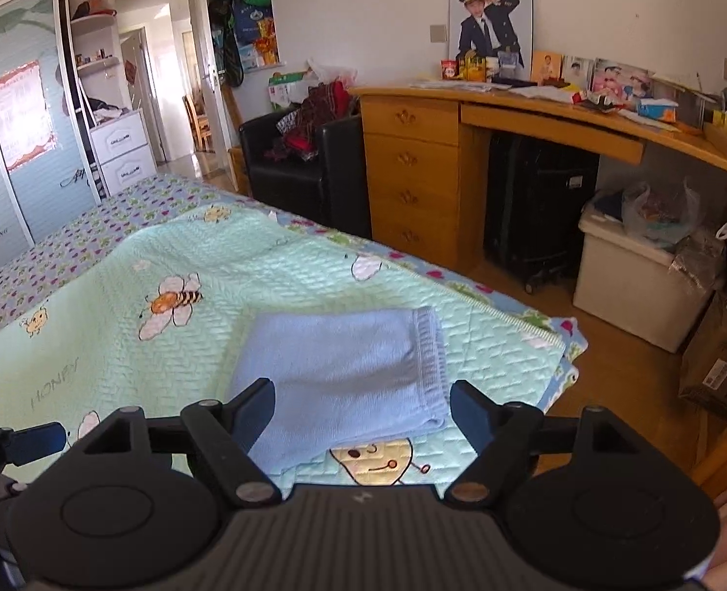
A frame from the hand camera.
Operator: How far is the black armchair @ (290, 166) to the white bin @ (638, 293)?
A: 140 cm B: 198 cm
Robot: A
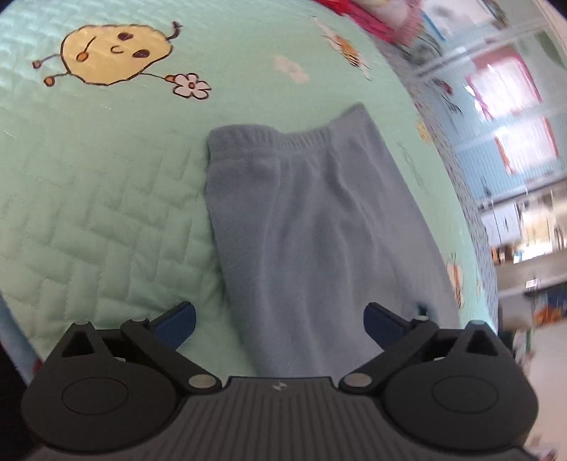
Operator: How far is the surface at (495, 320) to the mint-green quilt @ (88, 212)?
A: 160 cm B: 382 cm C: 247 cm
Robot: A
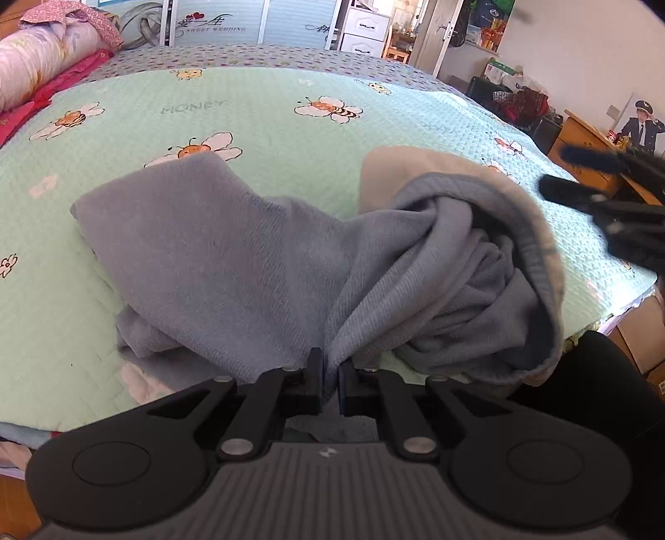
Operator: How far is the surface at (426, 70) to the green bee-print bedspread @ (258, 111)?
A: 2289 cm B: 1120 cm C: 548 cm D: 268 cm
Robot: D
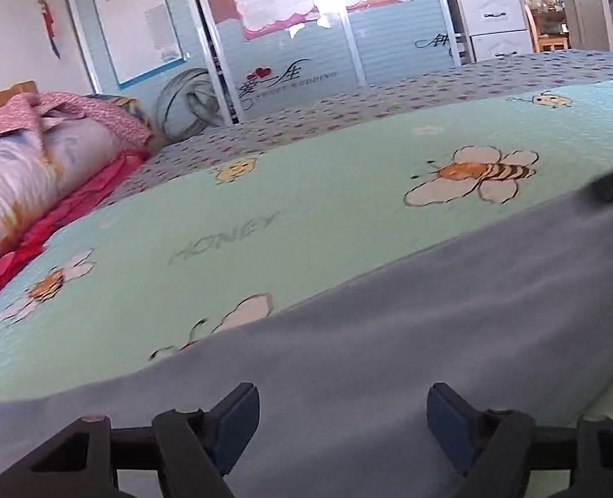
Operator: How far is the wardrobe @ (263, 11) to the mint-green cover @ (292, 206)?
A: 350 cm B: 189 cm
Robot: B
